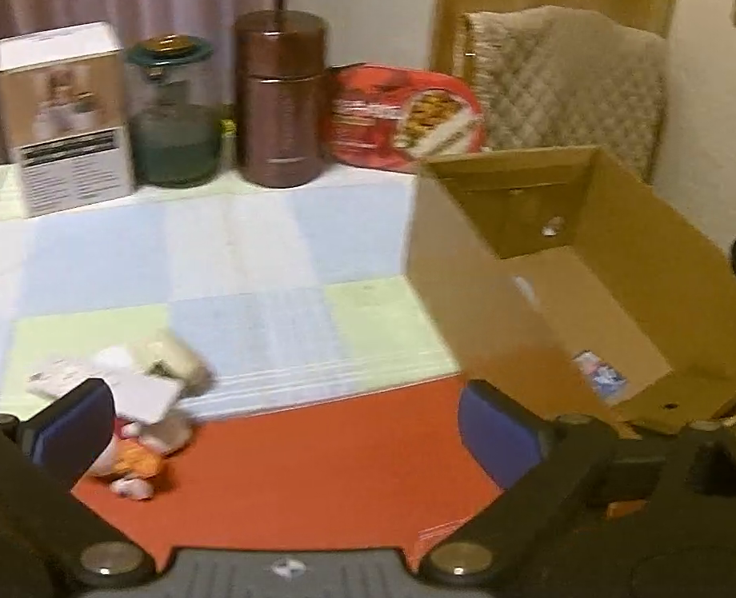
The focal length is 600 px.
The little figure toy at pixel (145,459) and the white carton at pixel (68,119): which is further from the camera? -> the white carton
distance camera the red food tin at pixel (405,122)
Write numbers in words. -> twenty-eight inches
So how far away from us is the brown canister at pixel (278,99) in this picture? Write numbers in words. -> twenty-five inches
